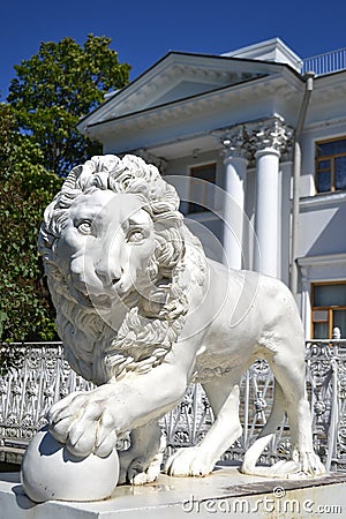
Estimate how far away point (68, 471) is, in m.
2.31
